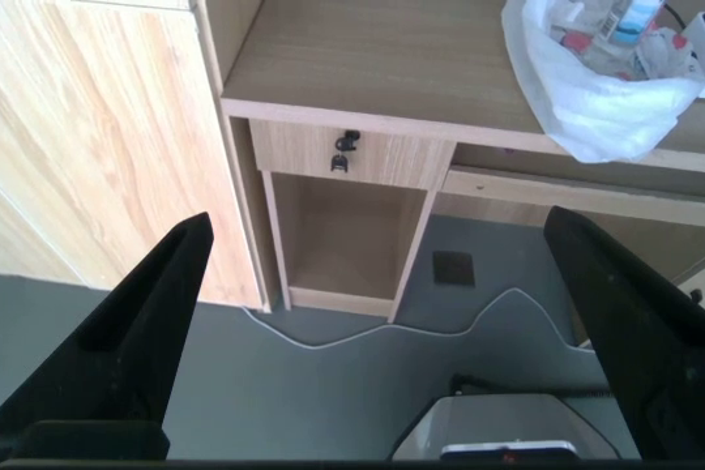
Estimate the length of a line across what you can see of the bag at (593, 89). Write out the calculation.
Physical span ≈ 21.4 cm
Edges: (510, 60), (676, 119)
Apparent span = √((676 - 510)² + (119 - 60)²) = 176 px
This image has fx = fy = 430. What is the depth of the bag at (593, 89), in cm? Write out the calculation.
Depth = focal length · physical span / apparent span = 430 · 21.4 / 176 = 52.3 cm
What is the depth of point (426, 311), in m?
1.18
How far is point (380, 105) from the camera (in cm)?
57.1
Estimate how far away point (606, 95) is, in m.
0.48
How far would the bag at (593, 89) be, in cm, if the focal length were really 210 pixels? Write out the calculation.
Depth = focal length · physical span / apparent span = 210 · 21.4 / 176 = 25.5 cm
